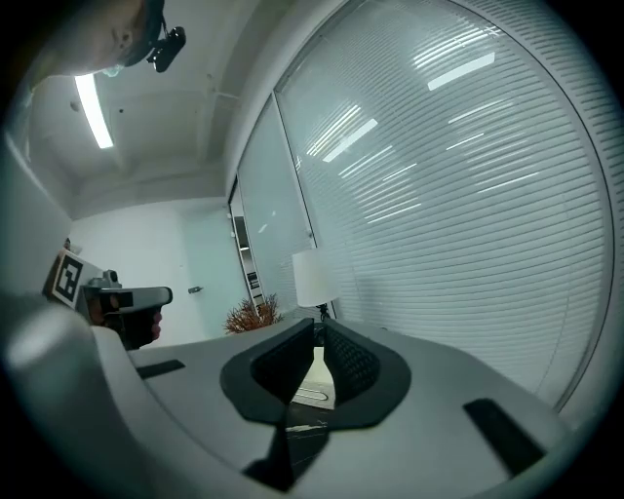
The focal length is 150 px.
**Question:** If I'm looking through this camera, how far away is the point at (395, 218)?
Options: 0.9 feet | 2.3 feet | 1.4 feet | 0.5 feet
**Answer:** 1.4 feet

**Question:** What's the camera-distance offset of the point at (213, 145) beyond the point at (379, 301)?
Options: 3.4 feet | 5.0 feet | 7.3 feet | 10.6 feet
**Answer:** 5.0 feet

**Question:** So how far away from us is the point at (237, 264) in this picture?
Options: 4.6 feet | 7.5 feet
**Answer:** 7.5 feet

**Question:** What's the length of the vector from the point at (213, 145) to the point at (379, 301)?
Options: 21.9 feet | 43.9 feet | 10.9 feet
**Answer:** 10.9 feet

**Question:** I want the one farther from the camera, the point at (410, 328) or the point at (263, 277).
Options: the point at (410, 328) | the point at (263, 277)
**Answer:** the point at (263, 277)

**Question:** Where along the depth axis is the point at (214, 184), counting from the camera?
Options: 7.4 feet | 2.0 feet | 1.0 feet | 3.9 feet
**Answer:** 7.4 feet

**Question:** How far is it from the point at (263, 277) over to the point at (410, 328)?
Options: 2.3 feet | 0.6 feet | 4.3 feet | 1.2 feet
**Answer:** 4.3 feet

